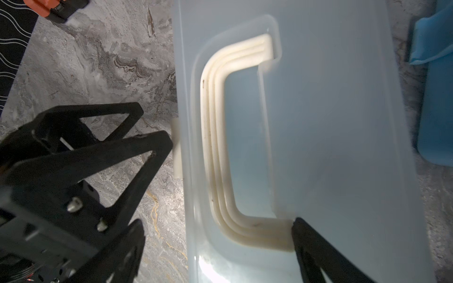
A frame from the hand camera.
> Give me the side offset to the white handle at pixel (239, 59), measured from the fingertips.
right by 0.5 inches
> 3.9 inches forward along the gripper axis — would that still leave it short of the white handle at pixel (239, 59)?
no
